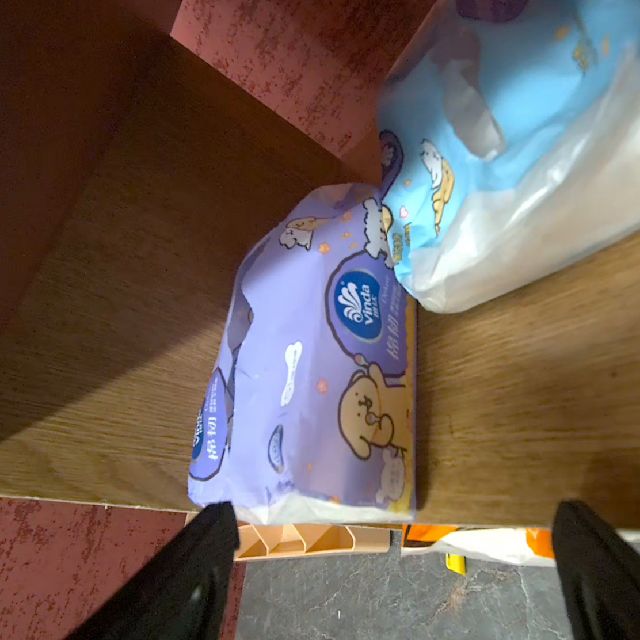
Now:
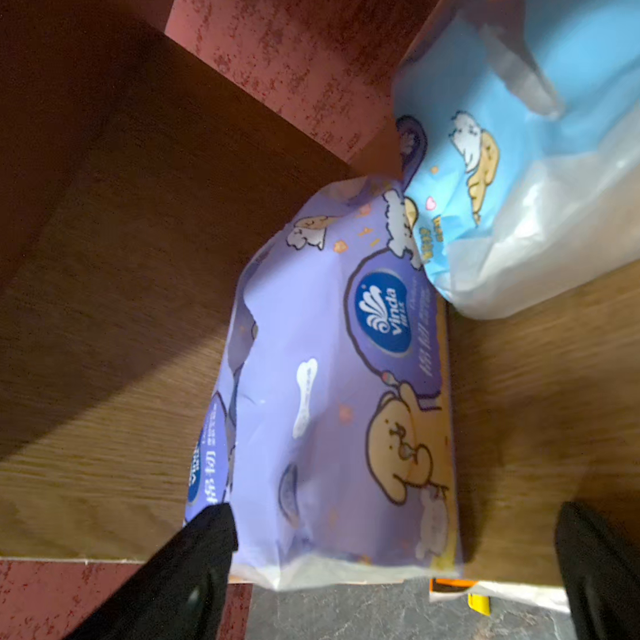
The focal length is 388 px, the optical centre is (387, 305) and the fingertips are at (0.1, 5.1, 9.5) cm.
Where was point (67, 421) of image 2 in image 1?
[90, 389]
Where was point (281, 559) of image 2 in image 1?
[269, 500]
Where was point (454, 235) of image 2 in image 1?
[419, 242]
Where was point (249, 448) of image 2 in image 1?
[244, 413]
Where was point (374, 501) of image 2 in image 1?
[344, 456]
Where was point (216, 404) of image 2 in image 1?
[217, 378]
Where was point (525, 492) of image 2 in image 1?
[467, 453]
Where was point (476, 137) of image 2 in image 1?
[438, 161]
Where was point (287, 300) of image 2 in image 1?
[279, 291]
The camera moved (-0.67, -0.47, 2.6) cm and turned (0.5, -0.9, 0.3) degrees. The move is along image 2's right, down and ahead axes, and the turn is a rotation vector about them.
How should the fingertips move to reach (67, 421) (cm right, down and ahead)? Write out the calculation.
Match in image 1: (90, 389)
Lens distortion: small
Corrected for the turn = (90, 389) rotated by (-0.5, 0.9, -0.3) degrees = (99, 393)
Parallax in x = 99 - 67 = 32 px
Pixels from centre = 99 - 387 = -288 px
Depth = (focal length * move right - pixels from centre * move ahead) / parallax = (388 * (-0.67) - (-288) * 2.6) / 32 = (-259.96 - (-748.8)) / 32 = 488.84 / 32 = 15.3 cm
Right of the camera ≈ -12.7 cm
Down from the camera ≈ 4.3 cm
Offset = (right, down, depth) - fingertips = (-12.7, 4.3, 15.3) - (0.1, 5.1, 9.5) = (-12.8, -0.8, 5.8) cm
If I closed now, would that point be between the fingertips? no
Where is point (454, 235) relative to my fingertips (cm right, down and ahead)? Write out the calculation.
Match in image 1: (419, 242)
Lens distortion: small
Corrected for the turn = (419, 242) rotated by (-0.5, 0.9, -0.3) degrees = (425, 245)
Parallax in x = 425 - 454 = -29 px
Pixels from centre = 425 - 387 = 38 px
Depth = (focal length * move right - pixels from centre * move ahead) / parallax = (388 * (-0.67) - 38 * 2.6) / (-29) = (-259.96 - 98.8) / (-29) = -358.76 / (-29) = 12.4 cm
Right of the camera = (x - centre x) * depth / focal length = (454 - 387) * 12.4 / 388 = 2.1 cm
Down from the camera = (y - centre y) * depth / focal length = (235 - 305) * 12.4 / 388 = -2.2 cm
Offset = (right, down, depth) - fingertips = (2.1, -2.2, 12.4) - (0.1, 5.1, 9.5) = (2.0, -7.3, 2.9) cm
If I closed now, would that point be between the fingertips? no
